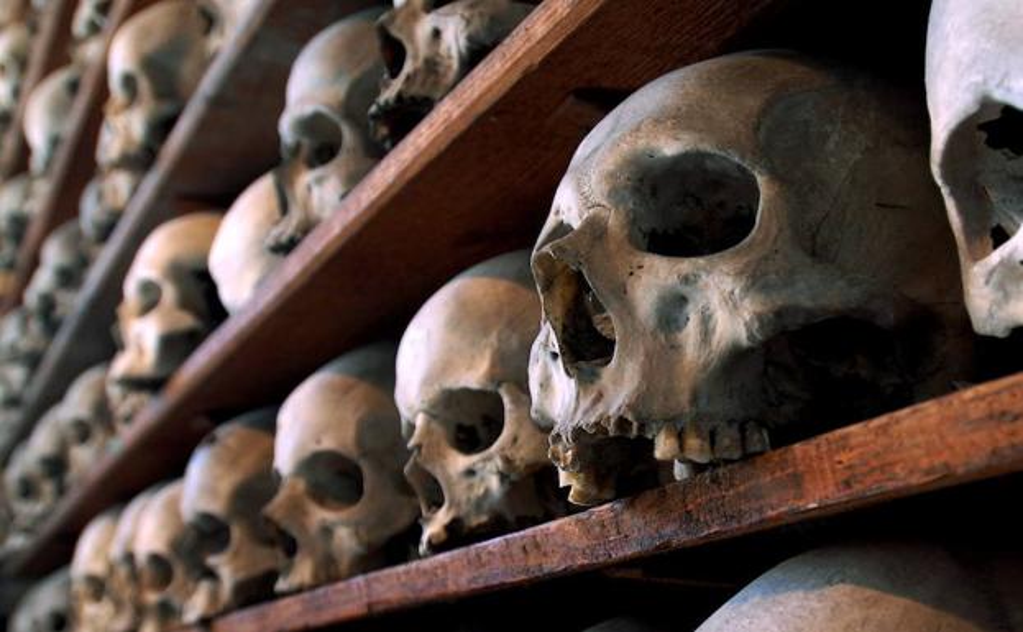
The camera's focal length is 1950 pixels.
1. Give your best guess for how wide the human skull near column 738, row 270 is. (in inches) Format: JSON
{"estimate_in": 4.9}
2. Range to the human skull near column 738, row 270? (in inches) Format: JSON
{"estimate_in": 23.7}
